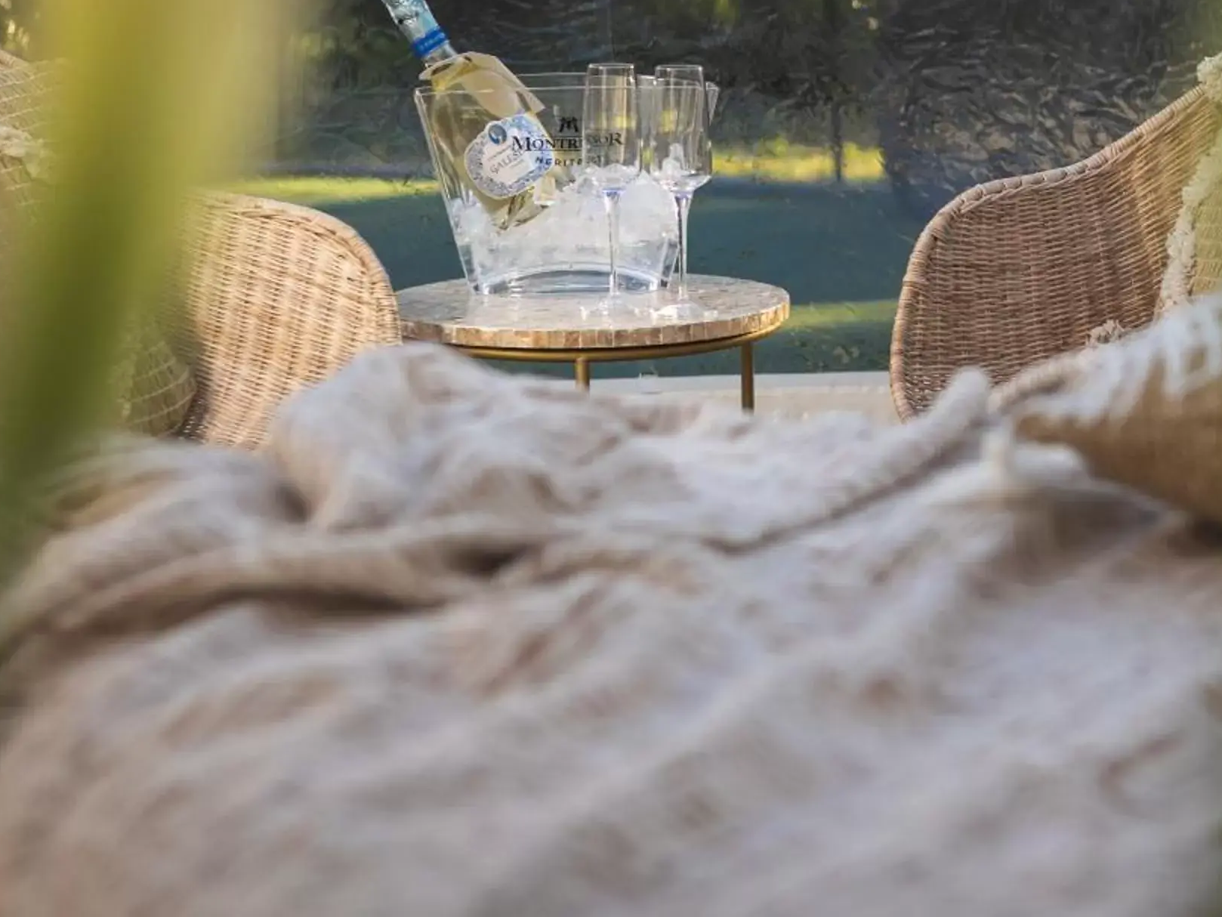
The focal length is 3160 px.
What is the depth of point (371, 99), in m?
4.662
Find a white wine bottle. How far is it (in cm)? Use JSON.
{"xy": [476, 116], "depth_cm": 309.9}
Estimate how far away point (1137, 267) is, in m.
3.493
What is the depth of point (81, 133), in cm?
123.6
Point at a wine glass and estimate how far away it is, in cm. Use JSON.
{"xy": [610, 150], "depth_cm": 312.3}
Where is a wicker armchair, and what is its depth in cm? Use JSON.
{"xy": [1097, 242], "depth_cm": 347.8}
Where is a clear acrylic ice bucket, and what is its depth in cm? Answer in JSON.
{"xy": [558, 213], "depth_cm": 317.0}
